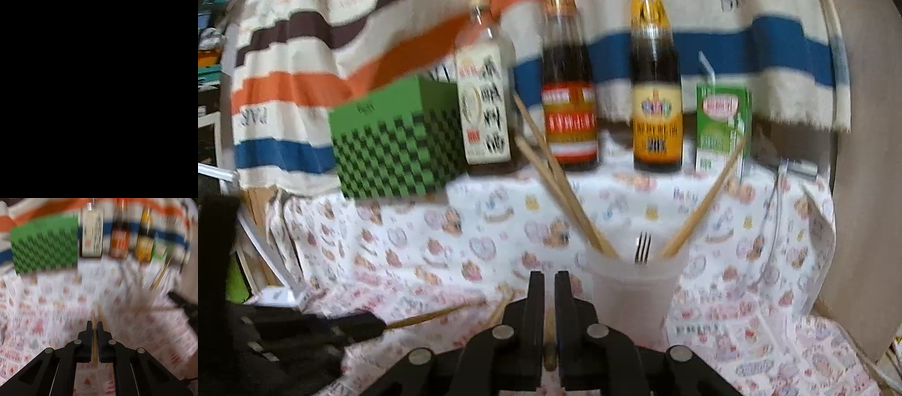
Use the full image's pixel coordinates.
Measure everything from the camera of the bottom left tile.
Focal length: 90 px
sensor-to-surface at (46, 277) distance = 22.6 centimeters
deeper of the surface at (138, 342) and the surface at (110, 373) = The surface at (138, 342)
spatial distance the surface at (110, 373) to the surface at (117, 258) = 31.8 centimeters
